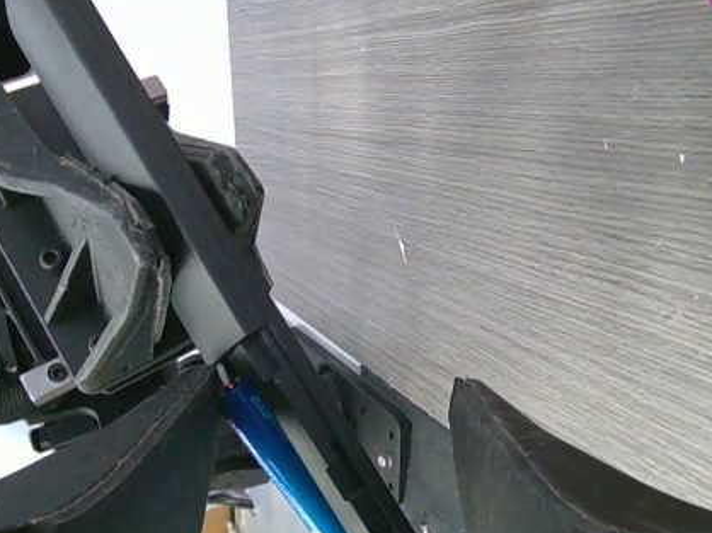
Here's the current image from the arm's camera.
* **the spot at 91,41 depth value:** 5 inches.
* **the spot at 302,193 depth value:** 21 inches.
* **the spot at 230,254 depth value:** 5 inches.
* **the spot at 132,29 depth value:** 26 inches.
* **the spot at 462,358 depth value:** 15 inches.
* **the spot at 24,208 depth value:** 8 inches.
